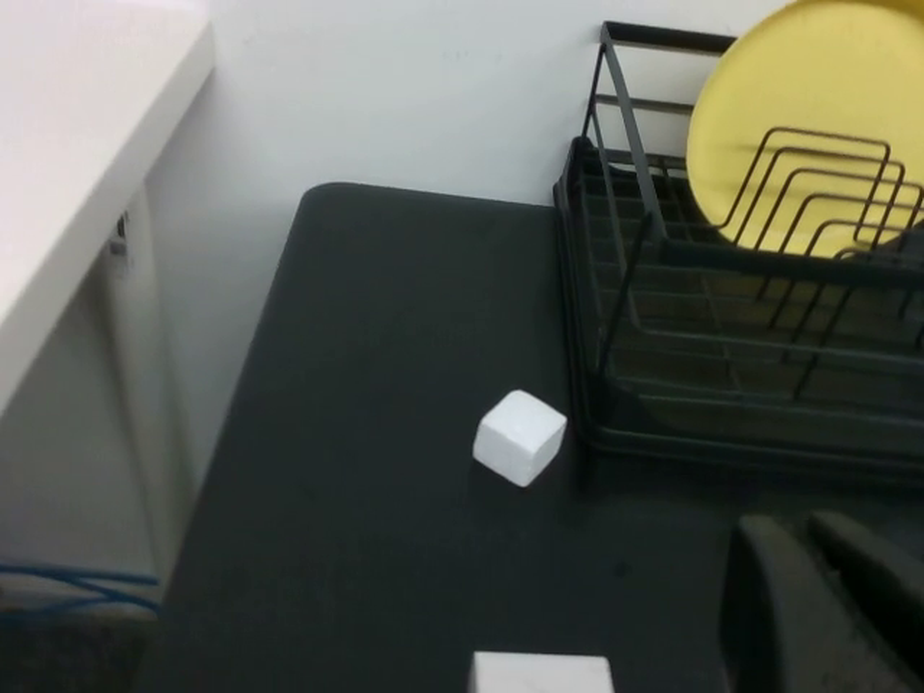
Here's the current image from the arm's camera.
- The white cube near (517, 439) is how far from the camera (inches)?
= 17.4
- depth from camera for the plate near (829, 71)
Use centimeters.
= 57.1
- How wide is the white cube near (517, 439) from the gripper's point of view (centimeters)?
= 4.3
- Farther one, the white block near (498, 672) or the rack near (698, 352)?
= rack
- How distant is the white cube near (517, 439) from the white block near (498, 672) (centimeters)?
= 12.9
